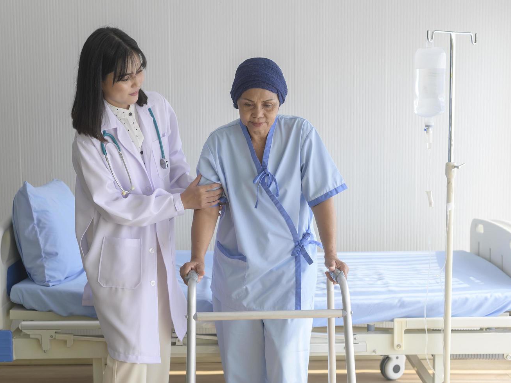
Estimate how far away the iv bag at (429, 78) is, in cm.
213.3
